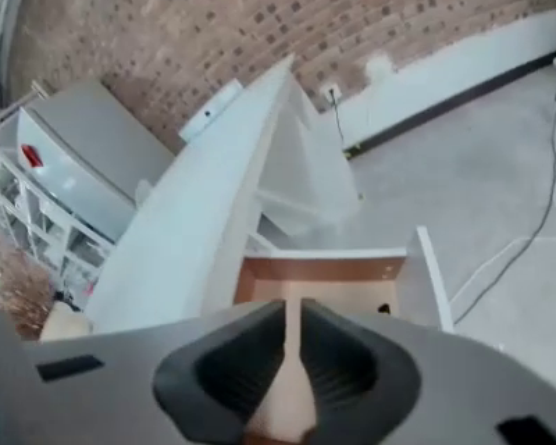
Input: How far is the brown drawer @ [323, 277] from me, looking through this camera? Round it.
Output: It's roughly 0.41 metres from the lens.
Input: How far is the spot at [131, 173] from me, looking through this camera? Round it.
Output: It's roughly 1.10 metres from the lens.
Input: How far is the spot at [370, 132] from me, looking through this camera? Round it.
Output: It's roughly 1.19 metres from the lens.
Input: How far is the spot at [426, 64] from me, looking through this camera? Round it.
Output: It's roughly 0.82 metres from the lens.
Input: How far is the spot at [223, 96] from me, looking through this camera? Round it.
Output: It's roughly 0.87 metres from the lens.
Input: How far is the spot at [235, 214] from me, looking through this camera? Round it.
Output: It's roughly 0.24 metres from the lens.
